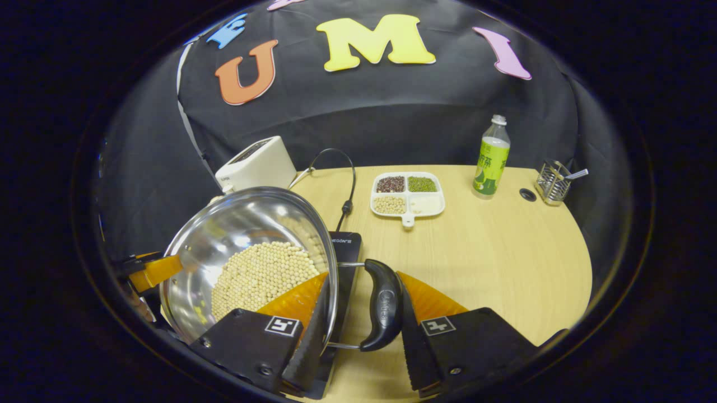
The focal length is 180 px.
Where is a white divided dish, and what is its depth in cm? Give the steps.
Pixel: (424, 202)
Edges: (370, 200), (444, 200)
Size in pixels = 444 - 370 = 74 px
Real size ≈ 16.7 cm
Depth = focal length · real size / size in pixels = 180 · 16.7 / 74 = 40.6 cm
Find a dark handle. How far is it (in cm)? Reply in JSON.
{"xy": [387, 295], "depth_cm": 10.3}
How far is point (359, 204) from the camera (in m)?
0.421
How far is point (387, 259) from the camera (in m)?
0.297
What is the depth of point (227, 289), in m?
0.173
